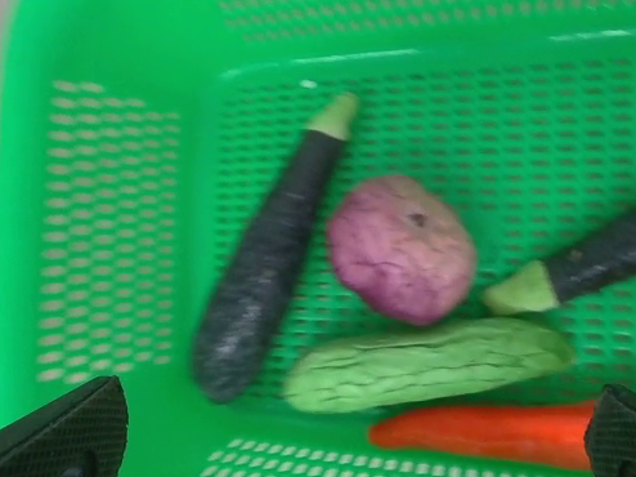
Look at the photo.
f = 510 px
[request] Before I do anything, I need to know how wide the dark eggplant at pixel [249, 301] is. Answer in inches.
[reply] 1.2
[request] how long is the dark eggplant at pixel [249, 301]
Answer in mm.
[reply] 157
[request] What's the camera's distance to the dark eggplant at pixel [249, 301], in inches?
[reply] 9.2
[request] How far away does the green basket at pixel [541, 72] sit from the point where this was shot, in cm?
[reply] 24.0
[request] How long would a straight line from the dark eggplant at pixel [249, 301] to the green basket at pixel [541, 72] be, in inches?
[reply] 6.9
